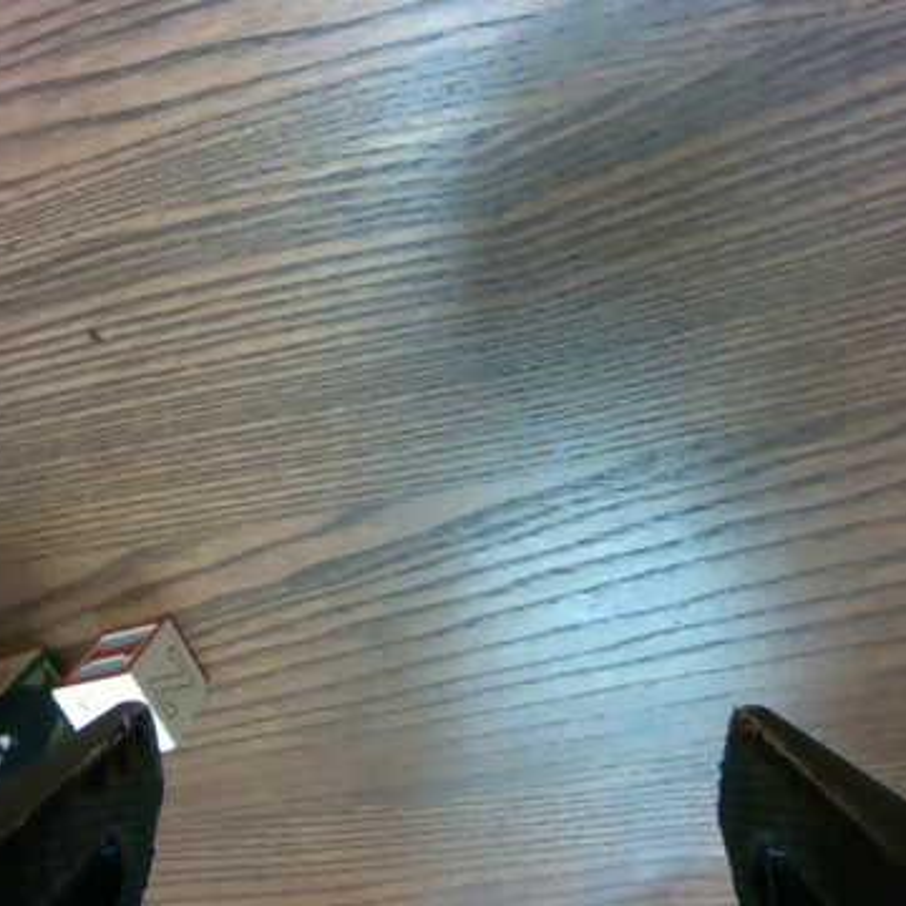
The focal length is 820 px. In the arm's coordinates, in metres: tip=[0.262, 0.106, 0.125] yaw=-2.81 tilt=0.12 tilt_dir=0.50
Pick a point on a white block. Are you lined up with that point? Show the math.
White block: at (137, 665)
Where the gripper would land: (501, 363)
Offset right in the image ~ -0.105 m
Offset up in the image ~ -0.094 m
Image right, in the arm's axes = (cos(yaw), sin(yaw)) = (cos(-2.81), sin(-2.81)) = (-0.946, -0.326)
Image up, in the arm's axes = (-sin(yaw), cos(yaw)) = (0.326, -0.946)
Move = offset right * image right + offset up * image up = -0.105 * (-0.946, -0.326) + (-0.094) * (0.326, -0.946) = (0.069, 0.123) m
Goal = tip + move = (0.262, 0.106) + (0.069, 0.123) = (0.331, 0.229) m
Length of the move = sqrt(0.069**2 + 0.123**2) = 0.141 m
Lined up (within 0.02 m)? 0.141 >= 0.02, so no
